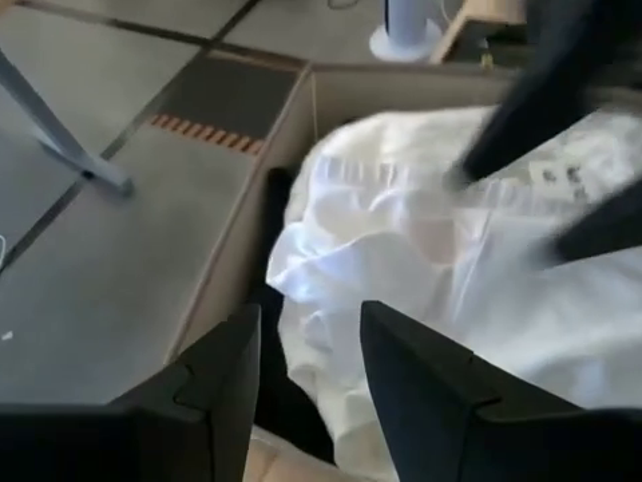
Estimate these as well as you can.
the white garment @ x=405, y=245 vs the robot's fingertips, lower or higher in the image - Higher.
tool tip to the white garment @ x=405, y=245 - 152 millimeters.
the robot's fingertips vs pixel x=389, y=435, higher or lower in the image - Higher.
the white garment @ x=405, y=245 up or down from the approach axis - Down.
